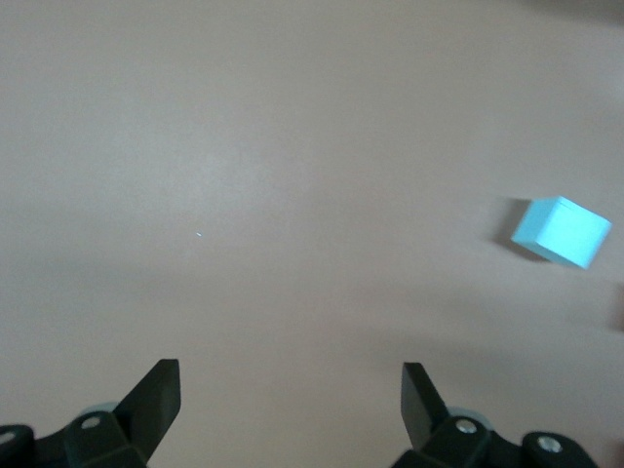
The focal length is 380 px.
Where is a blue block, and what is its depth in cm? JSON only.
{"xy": [558, 229], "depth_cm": 41.9}
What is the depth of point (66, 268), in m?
0.508
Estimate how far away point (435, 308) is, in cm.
48.7
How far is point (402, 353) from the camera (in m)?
0.490
